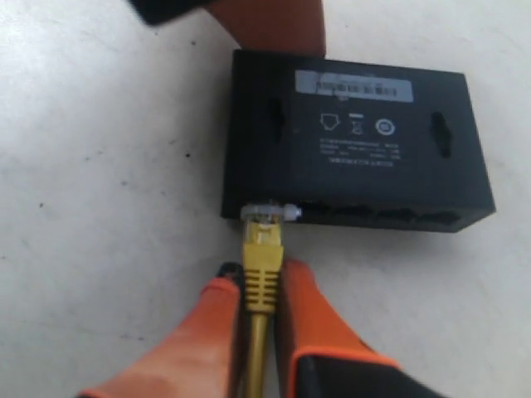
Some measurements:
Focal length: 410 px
So between the black network box located at (366, 145) and the white label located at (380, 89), which one is the smaller item in reality?
white label

What is the camera-frame offset (left/right, up/down, forward/back) of the white label located at (380, 89) relative to the black network box located at (366, 145)? Answer in centimeters.
right: 0.6, up: 1.9, forward: 0.8

